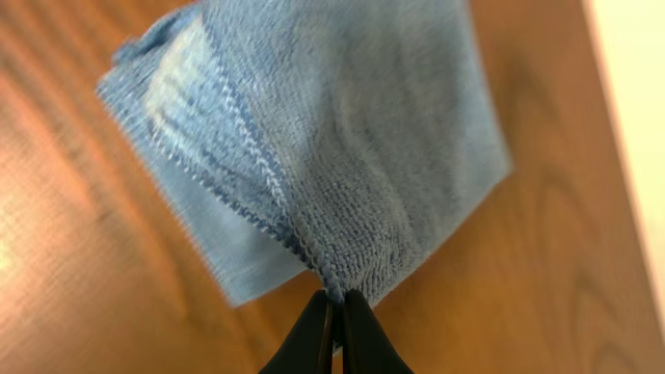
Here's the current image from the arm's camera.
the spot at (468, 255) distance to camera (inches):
9.2
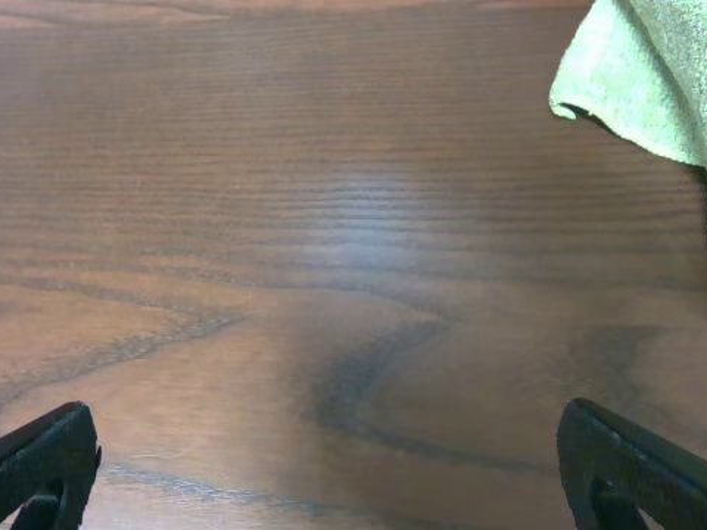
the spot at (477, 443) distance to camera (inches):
6.7
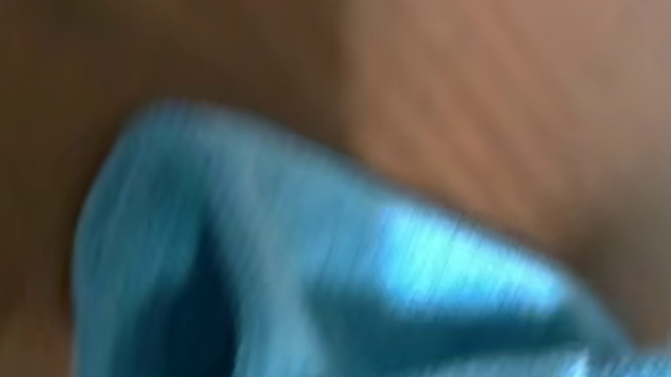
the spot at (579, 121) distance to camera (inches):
10.3
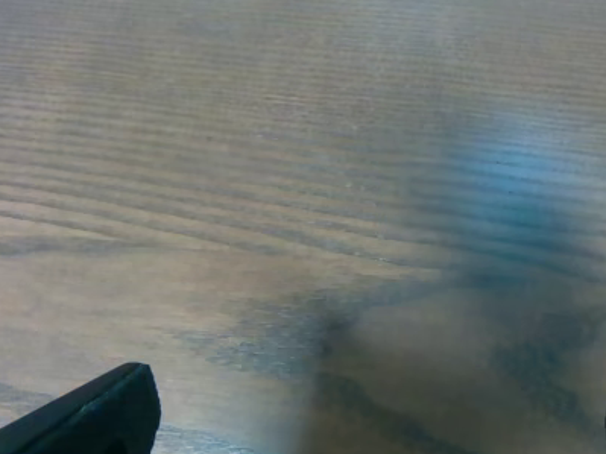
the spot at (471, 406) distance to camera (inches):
6.7
